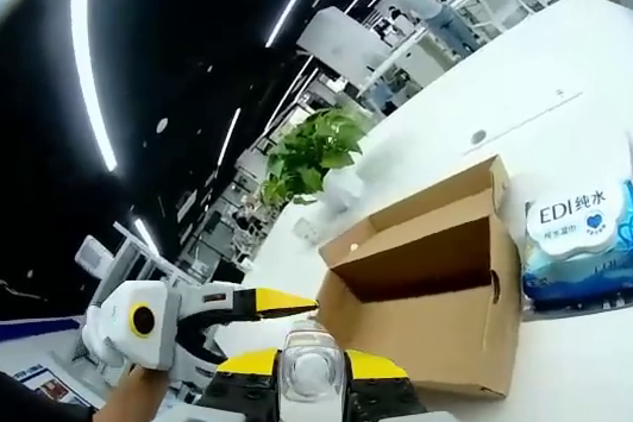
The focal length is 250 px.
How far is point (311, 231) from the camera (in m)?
0.866
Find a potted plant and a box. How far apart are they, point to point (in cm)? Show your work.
Potted plant: at (320, 145), depth ≈ 68.1 cm
Box: at (421, 288), depth ≈ 33.2 cm
Offset across the image ≈ 35.5 cm
Depth offset = 68.1 - 33.2 = 34.9 cm
Distance = √(offset across the image² + depth offset²) = √(35.5² + 34.9²) = 49.8 cm
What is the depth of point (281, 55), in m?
4.419
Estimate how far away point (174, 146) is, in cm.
349.3
